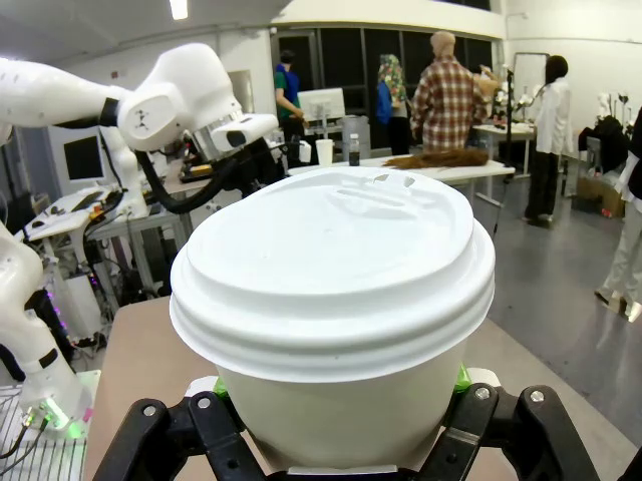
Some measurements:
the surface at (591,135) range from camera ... 3.28 m
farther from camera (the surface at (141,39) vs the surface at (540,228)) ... the surface at (141,39)
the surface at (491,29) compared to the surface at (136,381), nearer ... the surface at (136,381)
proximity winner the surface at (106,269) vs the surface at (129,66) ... the surface at (106,269)
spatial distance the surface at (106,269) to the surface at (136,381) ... 1.73 m
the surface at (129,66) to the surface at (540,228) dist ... 6.38 m
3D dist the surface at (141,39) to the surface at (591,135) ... 6.70 m
